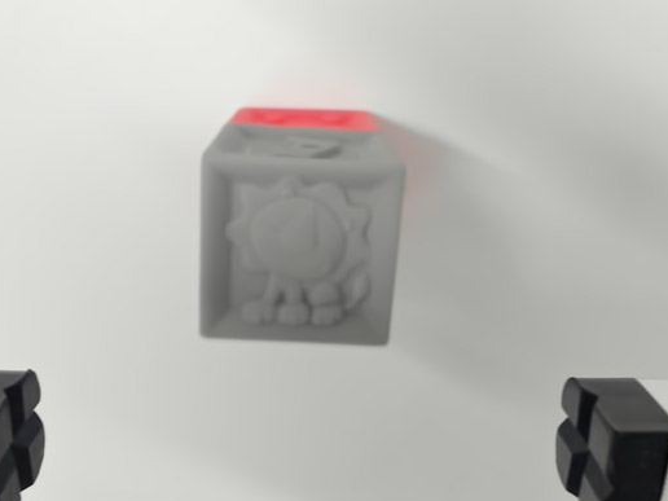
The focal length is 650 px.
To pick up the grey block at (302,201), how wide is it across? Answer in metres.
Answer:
About 0.053 metres.
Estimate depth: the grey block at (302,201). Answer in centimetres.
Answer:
About 17.7 centimetres.
